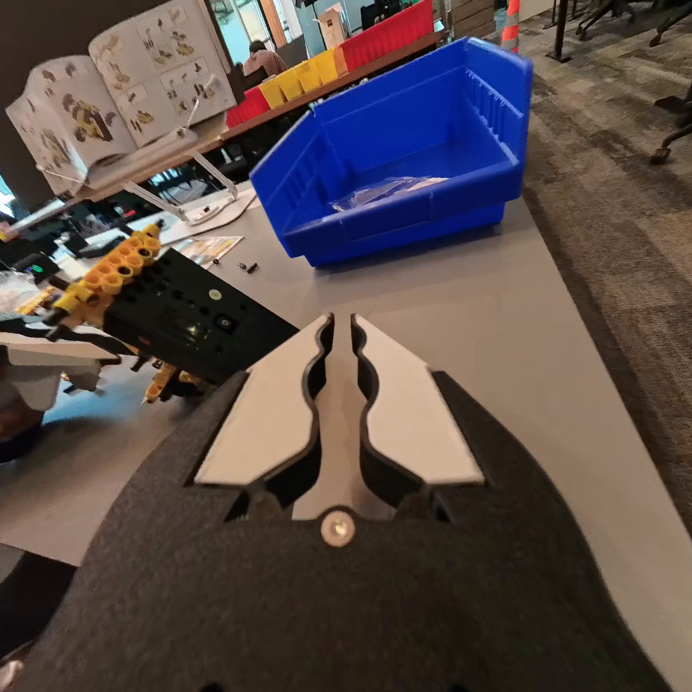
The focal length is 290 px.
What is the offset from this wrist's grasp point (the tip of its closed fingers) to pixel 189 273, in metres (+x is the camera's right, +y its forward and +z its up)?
(-0.094, 0.021, 0.029)

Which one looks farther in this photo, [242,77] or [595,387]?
[242,77]

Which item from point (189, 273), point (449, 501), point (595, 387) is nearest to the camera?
point (449, 501)

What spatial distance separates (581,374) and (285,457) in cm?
15.7

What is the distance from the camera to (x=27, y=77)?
0.43 meters

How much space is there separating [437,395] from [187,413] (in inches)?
8.41

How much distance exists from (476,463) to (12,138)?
80.5 cm

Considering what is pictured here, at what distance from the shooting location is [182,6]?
1.270 feet

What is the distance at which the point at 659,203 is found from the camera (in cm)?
121.2

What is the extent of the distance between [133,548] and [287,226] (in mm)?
273

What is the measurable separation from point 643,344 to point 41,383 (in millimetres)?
1297

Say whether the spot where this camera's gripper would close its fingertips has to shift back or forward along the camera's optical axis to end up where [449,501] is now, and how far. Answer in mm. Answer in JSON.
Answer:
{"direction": "back", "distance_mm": 92}

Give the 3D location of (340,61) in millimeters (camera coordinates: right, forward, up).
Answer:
(-29, 1392, 1366)

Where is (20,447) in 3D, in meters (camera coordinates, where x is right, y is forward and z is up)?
(-0.297, 0.265, -0.093)

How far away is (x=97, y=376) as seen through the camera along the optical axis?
0.27m

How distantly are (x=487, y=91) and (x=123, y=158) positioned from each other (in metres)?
0.52

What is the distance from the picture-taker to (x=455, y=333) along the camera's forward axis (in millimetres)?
193

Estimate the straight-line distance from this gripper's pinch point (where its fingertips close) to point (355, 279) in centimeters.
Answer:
13.2

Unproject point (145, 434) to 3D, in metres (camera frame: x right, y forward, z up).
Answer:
(-0.159, 0.231, -0.070)

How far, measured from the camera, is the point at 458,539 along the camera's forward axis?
51 mm

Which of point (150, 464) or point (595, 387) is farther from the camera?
point (595, 387)

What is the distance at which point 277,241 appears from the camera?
1.323ft

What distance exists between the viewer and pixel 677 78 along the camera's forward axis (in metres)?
1.86

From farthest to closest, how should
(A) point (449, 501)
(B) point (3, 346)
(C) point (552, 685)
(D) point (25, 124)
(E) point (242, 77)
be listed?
(E) point (242, 77)
(D) point (25, 124)
(B) point (3, 346)
(A) point (449, 501)
(C) point (552, 685)

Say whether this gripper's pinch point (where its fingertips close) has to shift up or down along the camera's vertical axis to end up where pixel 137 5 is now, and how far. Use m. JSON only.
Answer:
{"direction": "up", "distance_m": 0.440}

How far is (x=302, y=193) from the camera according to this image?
1.077 ft

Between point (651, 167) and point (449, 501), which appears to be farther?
point (651, 167)
